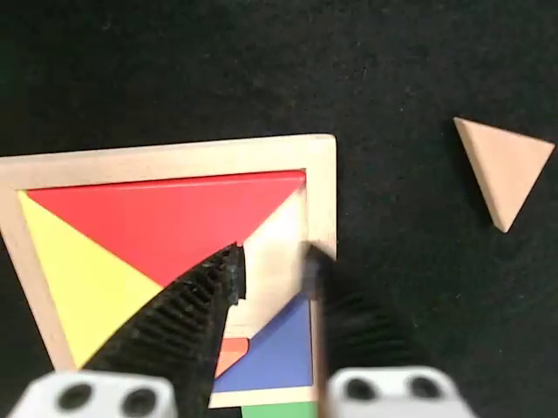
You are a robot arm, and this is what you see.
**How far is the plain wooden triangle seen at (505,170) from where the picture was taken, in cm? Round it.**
about 15 cm

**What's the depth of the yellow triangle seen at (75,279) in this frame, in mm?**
about 156 mm

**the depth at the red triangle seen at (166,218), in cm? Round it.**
about 15 cm

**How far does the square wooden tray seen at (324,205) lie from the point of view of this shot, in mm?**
about 149 mm

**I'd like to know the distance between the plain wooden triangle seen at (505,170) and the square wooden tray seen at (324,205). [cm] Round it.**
about 7 cm

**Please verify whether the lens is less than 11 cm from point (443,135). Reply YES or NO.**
NO

